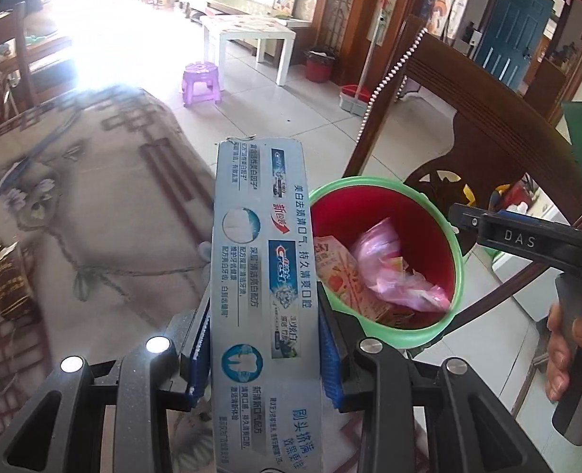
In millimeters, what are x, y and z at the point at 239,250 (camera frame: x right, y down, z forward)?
(-17, 5, 98)

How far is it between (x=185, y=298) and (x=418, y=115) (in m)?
2.50

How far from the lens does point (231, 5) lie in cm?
220.3

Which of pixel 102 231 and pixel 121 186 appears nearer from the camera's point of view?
pixel 102 231

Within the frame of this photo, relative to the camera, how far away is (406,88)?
219.8 cm

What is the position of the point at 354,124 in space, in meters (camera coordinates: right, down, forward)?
(0.443, -0.749, 1.850)

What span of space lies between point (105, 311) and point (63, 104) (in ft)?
1.41

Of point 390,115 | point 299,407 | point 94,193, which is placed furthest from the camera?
point 390,115

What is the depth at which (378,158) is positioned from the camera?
167.2 cm

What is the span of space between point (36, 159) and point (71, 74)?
5.372ft

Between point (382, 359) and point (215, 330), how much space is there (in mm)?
52

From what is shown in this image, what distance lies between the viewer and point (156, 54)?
81.92 inches

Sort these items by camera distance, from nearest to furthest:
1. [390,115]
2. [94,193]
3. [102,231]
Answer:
[102,231], [94,193], [390,115]

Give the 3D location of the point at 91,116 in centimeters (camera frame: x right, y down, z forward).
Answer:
(-32.1, -19.2, 36.4)

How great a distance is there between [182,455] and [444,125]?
2.71 m

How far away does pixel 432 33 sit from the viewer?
1850mm

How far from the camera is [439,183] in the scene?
0.43 meters

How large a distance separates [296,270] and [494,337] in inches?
59.31

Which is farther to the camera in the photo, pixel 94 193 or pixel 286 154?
pixel 94 193

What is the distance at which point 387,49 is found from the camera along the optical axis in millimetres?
1698

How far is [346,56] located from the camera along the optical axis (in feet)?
6.35

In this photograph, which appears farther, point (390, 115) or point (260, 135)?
point (390, 115)

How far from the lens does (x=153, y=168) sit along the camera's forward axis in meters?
0.32
